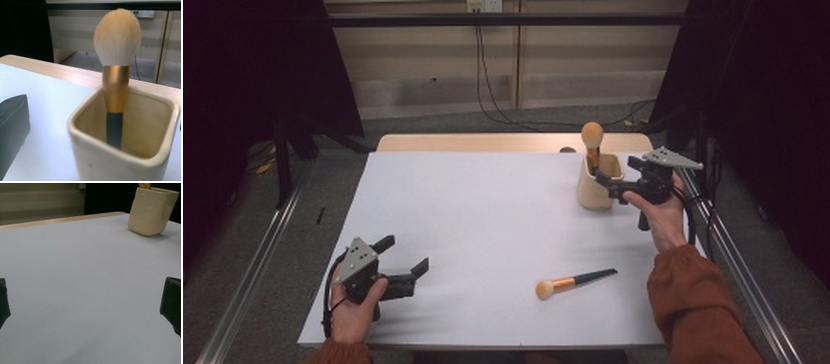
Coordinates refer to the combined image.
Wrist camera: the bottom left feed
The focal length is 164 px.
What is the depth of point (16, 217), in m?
1.509
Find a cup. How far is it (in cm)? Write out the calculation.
Location: (152, 212)
Edges: (132, 204), (169, 216)
Size in pixels = √((169 − 132)² + (216 − 204)²) = 39 px
Real size ≈ 10.0 cm
Distance = focal length × real size / size in pixels = 164 × 10.0 / 39 = 42.1 cm
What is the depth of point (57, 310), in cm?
19.9
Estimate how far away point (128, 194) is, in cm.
124.5
